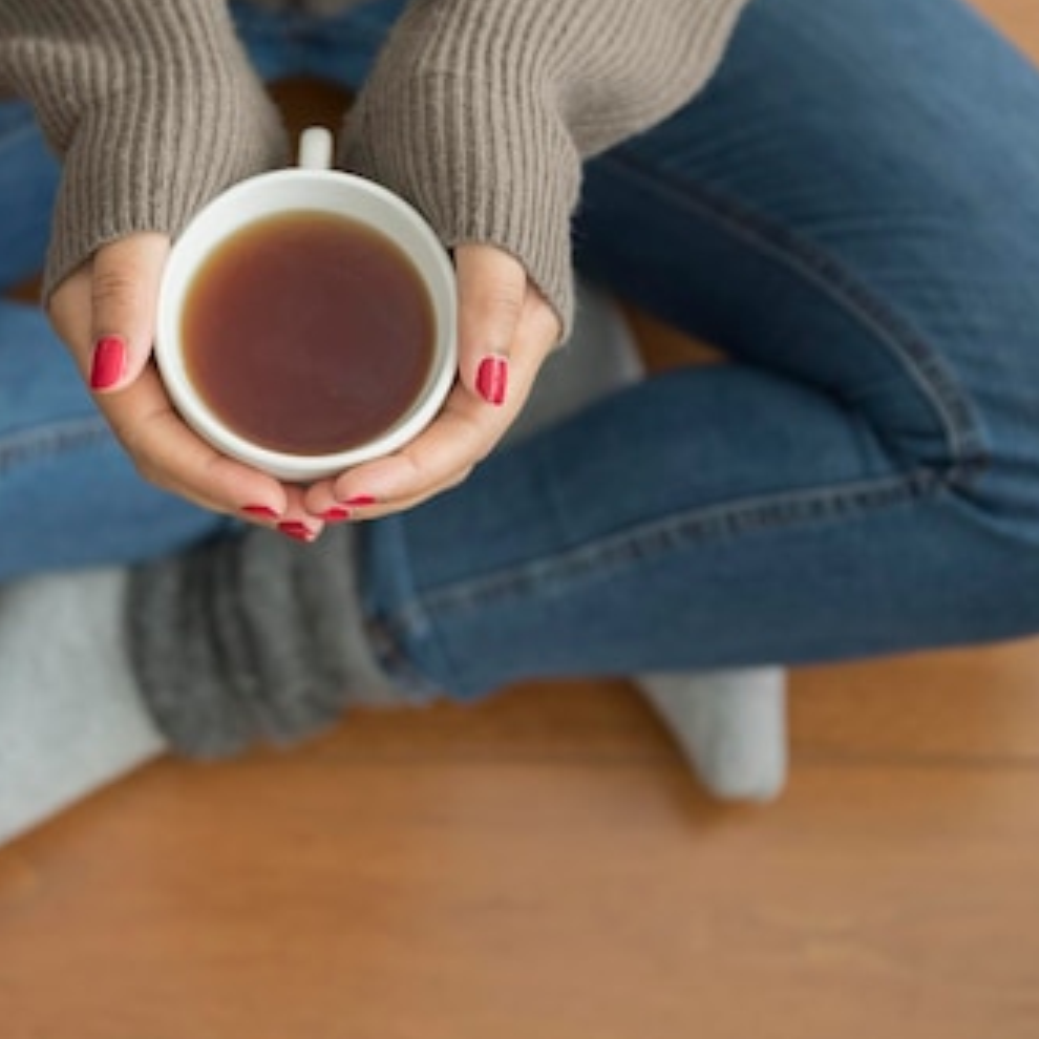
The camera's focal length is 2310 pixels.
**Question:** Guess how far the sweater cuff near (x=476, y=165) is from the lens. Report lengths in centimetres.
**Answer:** 73.5 centimetres

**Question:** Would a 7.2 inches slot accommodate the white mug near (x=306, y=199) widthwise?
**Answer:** yes

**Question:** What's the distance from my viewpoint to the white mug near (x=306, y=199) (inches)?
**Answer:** 28.8 inches

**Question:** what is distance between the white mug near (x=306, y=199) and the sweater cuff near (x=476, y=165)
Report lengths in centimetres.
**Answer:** 5.5 centimetres

